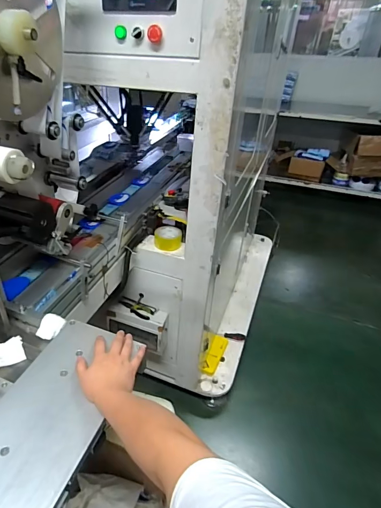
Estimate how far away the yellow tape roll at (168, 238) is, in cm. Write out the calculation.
Edges: (154, 238), (182, 238)
Real size: about 10.3 cm
Size in the image = 182 - 154 = 28 px
Focal length: about 340 px
Distance = focal length * real size / size in the image = 340 * 10.3 / 28 = 125.1 cm
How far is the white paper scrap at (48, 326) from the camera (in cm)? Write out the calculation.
Edges: (57, 314), (42, 339)
Real size: about 6.3 cm
Size in the image = sqrt((57 - 42)^2 + (339 - 314)^2) = 29 px
Distance = focal length * real size / size in the image = 340 * 6.3 / 29 = 73.9 cm
